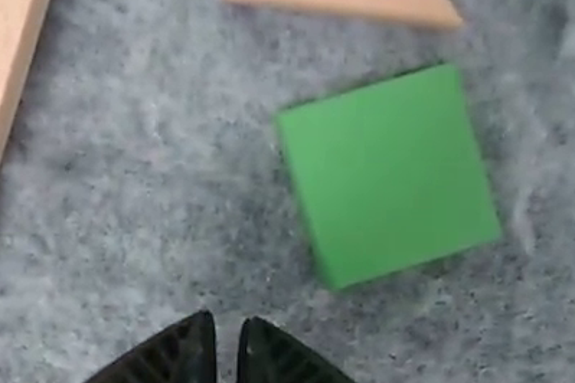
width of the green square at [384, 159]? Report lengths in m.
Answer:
about 0.035 metres
